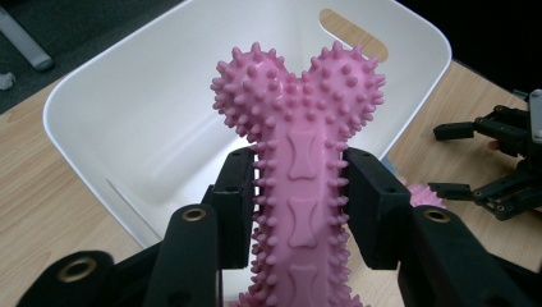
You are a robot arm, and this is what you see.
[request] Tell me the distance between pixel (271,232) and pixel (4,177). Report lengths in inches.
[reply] ~13.9 in
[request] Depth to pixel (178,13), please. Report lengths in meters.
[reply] Maybe 0.211 m.
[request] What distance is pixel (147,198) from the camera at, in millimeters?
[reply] The depth is 268 mm.
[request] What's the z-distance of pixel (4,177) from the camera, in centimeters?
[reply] It's 29.0 cm away.
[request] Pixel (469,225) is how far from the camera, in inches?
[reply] Somewhere near 12.1 in.
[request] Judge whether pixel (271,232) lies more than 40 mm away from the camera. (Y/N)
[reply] Y
